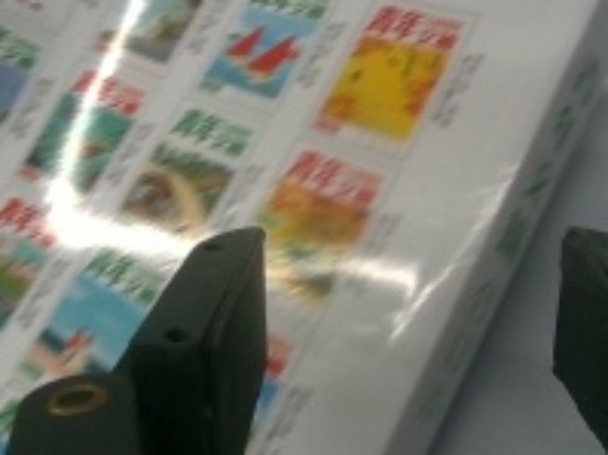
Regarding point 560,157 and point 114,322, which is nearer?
point 560,157

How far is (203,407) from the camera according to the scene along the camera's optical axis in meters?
0.069

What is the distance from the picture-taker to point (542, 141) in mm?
124

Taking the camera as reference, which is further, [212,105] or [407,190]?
[212,105]

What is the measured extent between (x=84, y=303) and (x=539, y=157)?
0.105 metres

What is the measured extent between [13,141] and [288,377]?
0.102 metres

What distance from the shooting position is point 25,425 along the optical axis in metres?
0.063

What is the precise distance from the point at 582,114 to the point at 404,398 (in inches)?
2.67

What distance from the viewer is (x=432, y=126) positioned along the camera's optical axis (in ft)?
0.433

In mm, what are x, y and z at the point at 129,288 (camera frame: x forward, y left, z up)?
(153, 39, -14)

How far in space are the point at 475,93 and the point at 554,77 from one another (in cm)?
1.5

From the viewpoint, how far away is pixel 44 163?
17.4 cm

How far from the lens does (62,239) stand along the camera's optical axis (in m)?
0.164

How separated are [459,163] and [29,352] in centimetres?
10.8

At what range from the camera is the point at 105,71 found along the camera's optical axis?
17.5 centimetres

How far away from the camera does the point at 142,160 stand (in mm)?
162

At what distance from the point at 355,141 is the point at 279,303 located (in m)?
0.037

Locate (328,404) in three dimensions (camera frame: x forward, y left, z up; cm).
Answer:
(12.5, -0.5, -3.3)

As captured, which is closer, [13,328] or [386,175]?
[386,175]

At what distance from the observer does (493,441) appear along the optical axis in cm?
13.0

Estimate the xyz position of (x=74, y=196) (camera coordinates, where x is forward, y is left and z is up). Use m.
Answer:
(0.167, 0.056, 0.007)
